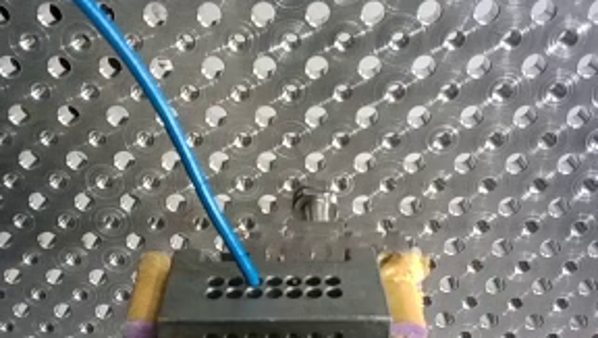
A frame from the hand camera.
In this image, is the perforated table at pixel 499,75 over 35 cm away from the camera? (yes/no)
No

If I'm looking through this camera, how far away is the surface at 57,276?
31.3 cm

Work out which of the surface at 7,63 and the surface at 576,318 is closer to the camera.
The surface at 7,63

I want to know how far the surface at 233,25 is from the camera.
25.6 cm

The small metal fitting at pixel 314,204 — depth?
28.1 cm

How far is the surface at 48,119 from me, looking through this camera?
27.4 cm

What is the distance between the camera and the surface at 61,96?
26.9 cm

